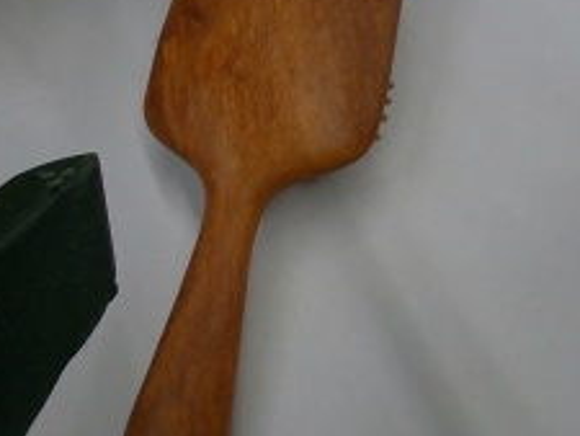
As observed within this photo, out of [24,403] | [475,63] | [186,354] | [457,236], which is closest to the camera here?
[24,403]

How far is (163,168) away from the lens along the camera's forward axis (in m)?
0.216

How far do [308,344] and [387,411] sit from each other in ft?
0.105

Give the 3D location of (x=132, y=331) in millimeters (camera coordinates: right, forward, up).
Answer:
(-52, 191, -37)

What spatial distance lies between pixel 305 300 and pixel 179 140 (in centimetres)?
6.7

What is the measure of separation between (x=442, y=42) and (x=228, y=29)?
0.094m

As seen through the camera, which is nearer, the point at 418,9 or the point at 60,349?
the point at 60,349

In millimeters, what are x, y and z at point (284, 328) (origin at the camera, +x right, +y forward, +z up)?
(-1, 186, -36)

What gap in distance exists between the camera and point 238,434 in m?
0.174

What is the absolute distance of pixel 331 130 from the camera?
0.574ft

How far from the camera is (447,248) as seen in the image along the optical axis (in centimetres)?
19.0

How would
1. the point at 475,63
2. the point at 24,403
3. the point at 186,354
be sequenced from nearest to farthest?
the point at 24,403 < the point at 186,354 < the point at 475,63

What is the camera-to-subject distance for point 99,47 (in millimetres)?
245

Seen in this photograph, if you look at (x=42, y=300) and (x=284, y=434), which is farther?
(x=284, y=434)

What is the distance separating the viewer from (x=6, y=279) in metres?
0.069

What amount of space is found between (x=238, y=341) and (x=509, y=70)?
0.148 metres

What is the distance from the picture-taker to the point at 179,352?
16.4 cm

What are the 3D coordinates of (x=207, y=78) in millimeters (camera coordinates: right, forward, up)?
(-27, 182, 45)

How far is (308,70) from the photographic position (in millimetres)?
177

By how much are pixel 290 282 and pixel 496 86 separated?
11.2cm

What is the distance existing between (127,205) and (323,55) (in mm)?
91

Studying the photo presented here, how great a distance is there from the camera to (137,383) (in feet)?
0.605

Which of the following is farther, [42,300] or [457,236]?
[457,236]
